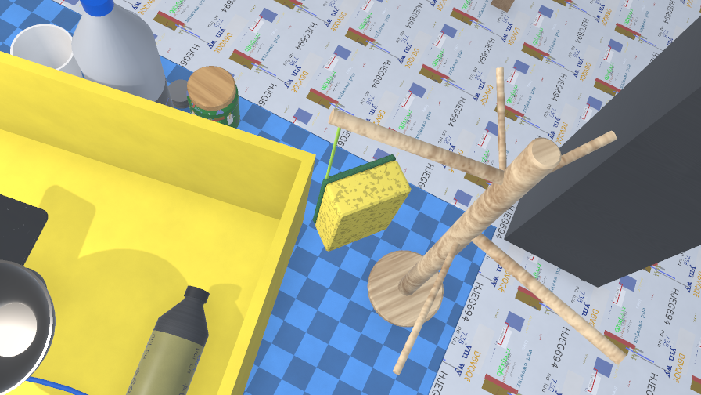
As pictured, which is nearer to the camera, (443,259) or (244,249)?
(443,259)

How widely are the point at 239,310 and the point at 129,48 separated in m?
0.362

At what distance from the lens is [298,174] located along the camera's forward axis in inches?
24.67

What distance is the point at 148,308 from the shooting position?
0.762 m

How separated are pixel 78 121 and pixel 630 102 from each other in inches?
44.59

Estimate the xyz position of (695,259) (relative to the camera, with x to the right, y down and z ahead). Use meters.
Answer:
(1.121, 0.200, 1.865)

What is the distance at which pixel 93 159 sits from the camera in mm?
827

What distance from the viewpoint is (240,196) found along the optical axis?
0.790 metres

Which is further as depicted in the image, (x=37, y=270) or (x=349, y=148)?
(x=349, y=148)

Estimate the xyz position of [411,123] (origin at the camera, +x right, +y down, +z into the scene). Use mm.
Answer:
(201, -245, 1902)

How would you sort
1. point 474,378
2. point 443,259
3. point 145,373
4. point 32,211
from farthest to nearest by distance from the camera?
1. point 474,378
2. point 32,211
3. point 145,373
4. point 443,259

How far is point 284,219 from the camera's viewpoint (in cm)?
60.6

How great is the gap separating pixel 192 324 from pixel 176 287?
0.091 metres

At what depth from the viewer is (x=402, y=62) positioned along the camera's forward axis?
198.8cm

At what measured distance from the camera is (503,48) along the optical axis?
2.071 m

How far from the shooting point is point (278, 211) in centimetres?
80.4

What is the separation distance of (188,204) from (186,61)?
1181 mm
